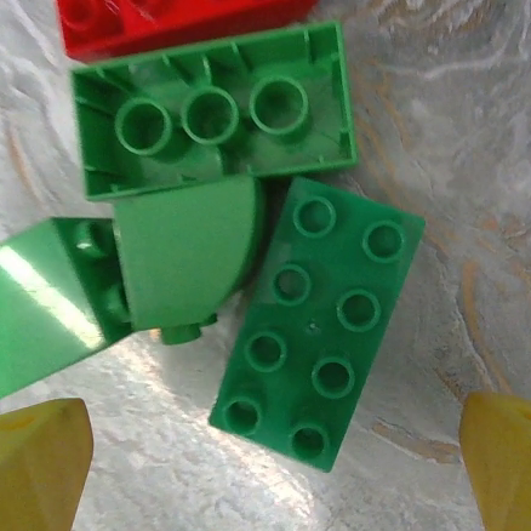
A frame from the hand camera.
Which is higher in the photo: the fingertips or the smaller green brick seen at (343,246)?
The smaller green brick seen at (343,246) is higher in the photo.
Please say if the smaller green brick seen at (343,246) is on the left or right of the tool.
That's right.
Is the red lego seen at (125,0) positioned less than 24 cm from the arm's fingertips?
Yep
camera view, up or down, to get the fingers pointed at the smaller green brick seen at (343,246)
Nudge it up.
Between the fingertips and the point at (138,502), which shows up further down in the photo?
In the photo, the point at (138,502) appears further down.
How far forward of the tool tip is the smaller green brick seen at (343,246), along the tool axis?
2.7 cm.
